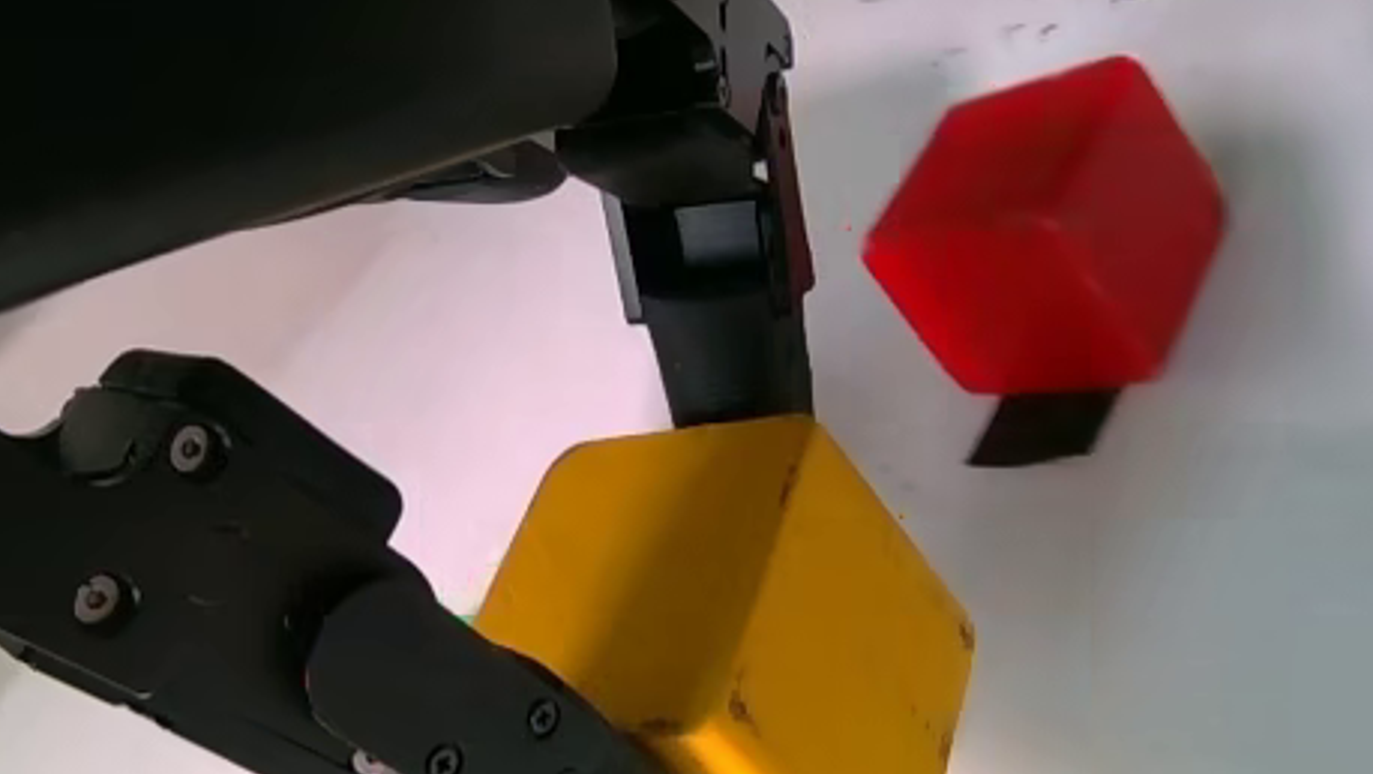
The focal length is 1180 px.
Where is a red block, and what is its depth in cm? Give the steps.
Position in the image: (1044, 241)
Opposite edges: (965, 106), (1146, 378)
Span in the image = √((1146 - 965)² + (378 - 106)²) = 327 px
Physical span ≈ 6.7 cm
Distance = focal length × physical span / span in the image = 1180 × 6.7 / 327 = 24.2 cm
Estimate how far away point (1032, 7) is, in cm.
35.7
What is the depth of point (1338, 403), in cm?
20.7
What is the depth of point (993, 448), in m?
0.253
